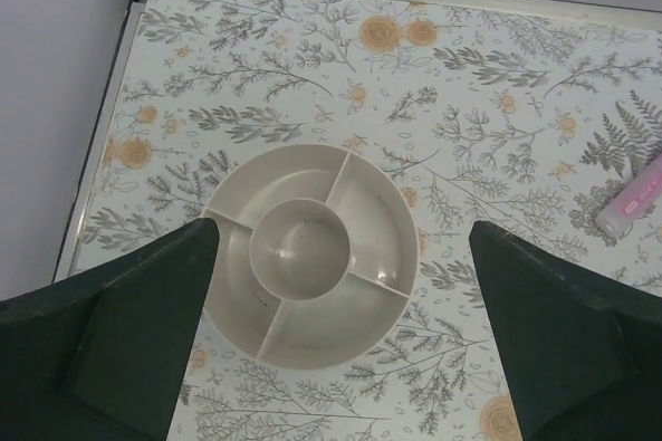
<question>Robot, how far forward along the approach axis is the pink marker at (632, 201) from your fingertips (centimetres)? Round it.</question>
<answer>About 14 centimetres</answer>
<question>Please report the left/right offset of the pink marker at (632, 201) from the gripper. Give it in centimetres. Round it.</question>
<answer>Right by 24 centimetres</answer>
